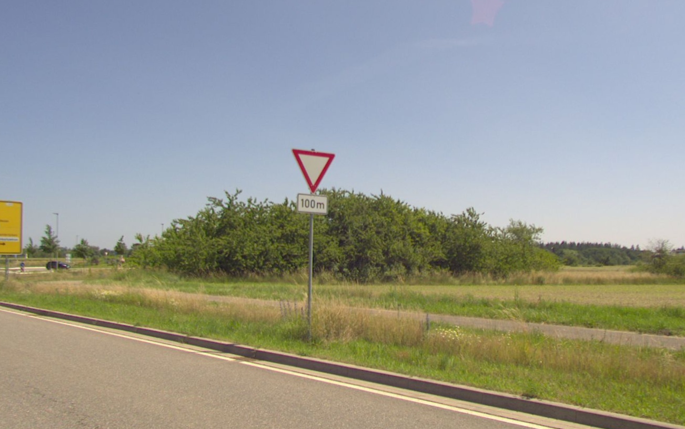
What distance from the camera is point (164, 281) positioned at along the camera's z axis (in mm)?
36498

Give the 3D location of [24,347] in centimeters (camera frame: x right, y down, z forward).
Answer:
(-587, 237, 965)

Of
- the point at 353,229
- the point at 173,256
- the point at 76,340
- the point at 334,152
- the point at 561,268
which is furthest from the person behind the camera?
the point at 561,268

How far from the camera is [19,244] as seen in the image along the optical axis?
101ft

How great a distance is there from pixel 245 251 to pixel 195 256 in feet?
12.8

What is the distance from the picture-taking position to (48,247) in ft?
188

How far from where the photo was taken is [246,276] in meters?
40.8

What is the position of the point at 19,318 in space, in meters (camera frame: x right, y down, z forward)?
(-9.22, 2.88, 14.95)

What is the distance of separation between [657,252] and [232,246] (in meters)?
47.0

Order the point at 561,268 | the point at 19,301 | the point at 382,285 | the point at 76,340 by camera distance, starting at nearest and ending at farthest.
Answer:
the point at 76,340 < the point at 19,301 < the point at 382,285 < the point at 561,268

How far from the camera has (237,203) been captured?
4324cm

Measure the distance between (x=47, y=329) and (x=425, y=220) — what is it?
4390cm

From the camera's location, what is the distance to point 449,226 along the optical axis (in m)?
55.2

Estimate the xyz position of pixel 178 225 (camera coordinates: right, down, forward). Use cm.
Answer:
(-1381, 92, 4436)

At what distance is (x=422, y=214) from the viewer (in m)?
54.0

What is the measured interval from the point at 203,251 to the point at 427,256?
63.9 ft

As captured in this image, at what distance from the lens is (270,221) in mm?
44842

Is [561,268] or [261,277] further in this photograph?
[561,268]

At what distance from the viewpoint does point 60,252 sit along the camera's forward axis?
5850 centimetres

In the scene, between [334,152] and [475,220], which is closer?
[334,152]

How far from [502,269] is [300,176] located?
43285 millimetres

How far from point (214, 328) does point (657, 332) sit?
9.41m

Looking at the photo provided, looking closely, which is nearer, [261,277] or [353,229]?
[261,277]
